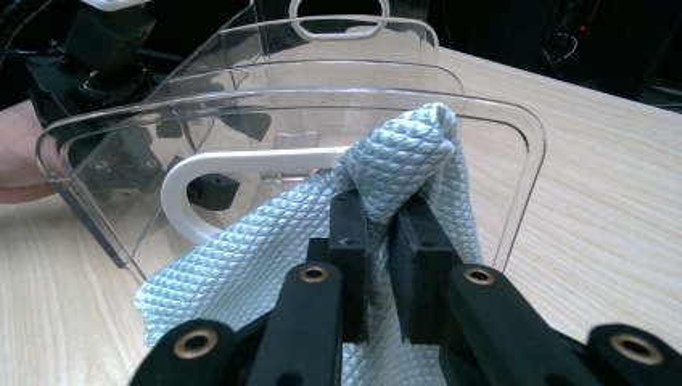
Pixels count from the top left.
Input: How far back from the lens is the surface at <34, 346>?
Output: From where the picture was taken, the surface at <34, 346> is about 199 mm away.
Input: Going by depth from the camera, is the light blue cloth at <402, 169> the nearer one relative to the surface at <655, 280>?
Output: yes
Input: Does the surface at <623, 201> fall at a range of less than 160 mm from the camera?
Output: no
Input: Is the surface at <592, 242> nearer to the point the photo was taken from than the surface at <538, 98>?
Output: yes
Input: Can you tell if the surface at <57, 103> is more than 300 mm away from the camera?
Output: no
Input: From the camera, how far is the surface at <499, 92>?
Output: The range from the camera to the surface at <499, 92> is 419 mm.
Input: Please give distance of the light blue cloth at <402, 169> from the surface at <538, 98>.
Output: The direct distance between the light blue cloth at <402, 169> and the surface at <538, 98> works out to 395 mm.
